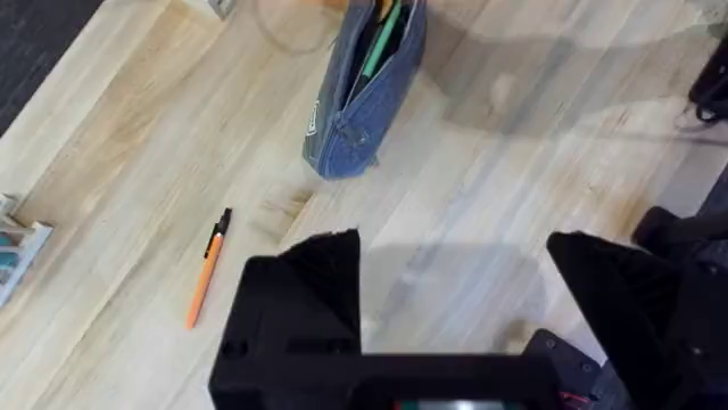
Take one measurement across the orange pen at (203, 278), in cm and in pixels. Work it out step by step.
Physical span ≈ 14.5 cm
Edge pixels: (187, 327), (227, 207)
Span in the image = √((227 − 187)² + (327 − 207)²) = 126 px
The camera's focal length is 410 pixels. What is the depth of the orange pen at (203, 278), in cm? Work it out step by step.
Depth = focal length × physical span ÷ span in the image = 410 × 14.5 ÷ 126 = 47.2 cm
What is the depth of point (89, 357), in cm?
49.2
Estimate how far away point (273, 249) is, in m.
0.486
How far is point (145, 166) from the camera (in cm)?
52.2
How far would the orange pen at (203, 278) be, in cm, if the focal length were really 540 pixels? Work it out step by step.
Depth = focal length × physical span ÷ span in the image = 540 × 14.5 ÷ 126 = 62.1 cm
